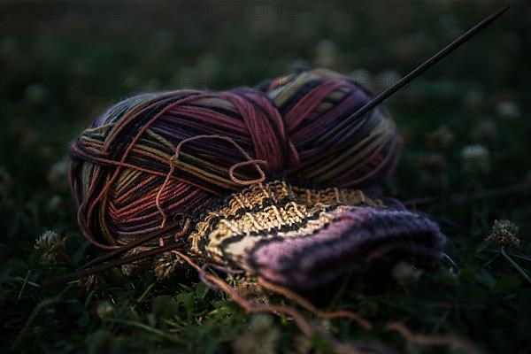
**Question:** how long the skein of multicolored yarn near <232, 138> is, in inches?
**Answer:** About 5.9 inches, I think.

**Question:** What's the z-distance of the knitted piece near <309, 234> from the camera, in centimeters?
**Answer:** The depth is 33.2 centimeters.

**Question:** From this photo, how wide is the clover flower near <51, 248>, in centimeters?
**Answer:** About 1.6 centimeters across.

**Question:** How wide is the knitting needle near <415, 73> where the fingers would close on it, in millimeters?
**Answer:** About 3 millimeters.

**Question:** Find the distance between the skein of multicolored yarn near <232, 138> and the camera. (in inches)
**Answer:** Approximately 14.8 inches.

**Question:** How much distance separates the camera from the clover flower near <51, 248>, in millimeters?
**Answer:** I'd say 377 millimeters.

